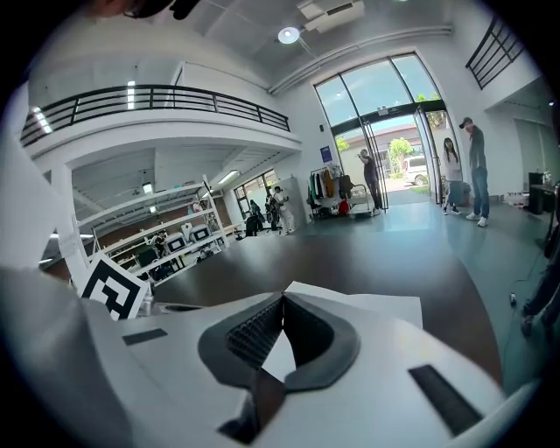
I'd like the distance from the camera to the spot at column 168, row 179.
about 9.4 feet
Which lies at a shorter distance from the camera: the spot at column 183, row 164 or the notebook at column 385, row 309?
the notebook at column 385, row 309
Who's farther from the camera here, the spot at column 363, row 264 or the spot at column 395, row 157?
the spot at column 395, row 157
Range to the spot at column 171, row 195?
about 5.1 feet
